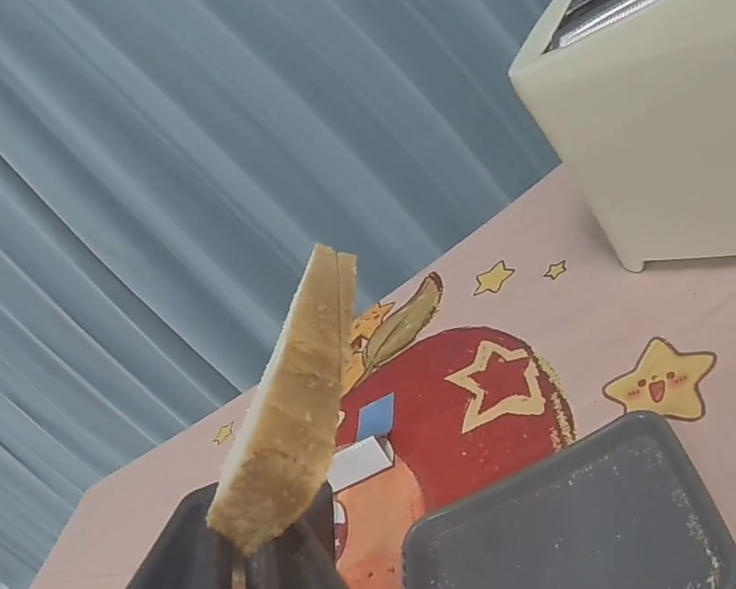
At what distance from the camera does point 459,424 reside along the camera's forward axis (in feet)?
1.07

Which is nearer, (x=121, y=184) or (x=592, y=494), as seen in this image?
(x=592, y=494)

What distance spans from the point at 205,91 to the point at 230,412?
65.8cm

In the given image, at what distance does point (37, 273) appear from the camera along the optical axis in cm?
107.3

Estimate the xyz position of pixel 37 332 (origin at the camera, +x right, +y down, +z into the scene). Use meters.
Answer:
(-1.006, 0.136, 1.193)

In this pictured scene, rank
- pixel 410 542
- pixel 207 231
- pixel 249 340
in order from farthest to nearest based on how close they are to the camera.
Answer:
pixel 249 340
pixel 207 231
pixel 410 542

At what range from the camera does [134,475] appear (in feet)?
2.20

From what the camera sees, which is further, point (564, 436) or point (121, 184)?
point (121, 184)

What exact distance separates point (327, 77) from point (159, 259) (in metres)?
0.60

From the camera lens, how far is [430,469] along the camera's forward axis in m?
0.31

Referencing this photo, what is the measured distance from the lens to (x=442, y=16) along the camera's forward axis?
809 millimetres

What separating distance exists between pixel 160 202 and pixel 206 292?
0.26 m

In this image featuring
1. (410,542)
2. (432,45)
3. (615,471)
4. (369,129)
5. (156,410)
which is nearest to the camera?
(615,471)

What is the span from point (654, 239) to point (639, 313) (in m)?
0.04

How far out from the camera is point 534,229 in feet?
1.42

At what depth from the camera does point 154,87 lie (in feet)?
2.80

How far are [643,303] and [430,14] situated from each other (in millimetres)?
745

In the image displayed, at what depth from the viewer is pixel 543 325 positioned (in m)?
0.34

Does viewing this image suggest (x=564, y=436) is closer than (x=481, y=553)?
No

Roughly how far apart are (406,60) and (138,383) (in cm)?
113.6

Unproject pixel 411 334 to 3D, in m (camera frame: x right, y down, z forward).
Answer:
(0.042, 0.039, 0.454)

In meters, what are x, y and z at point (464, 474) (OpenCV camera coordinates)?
(0.064, 0.113, 0.292)

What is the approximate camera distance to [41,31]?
0.77 meters
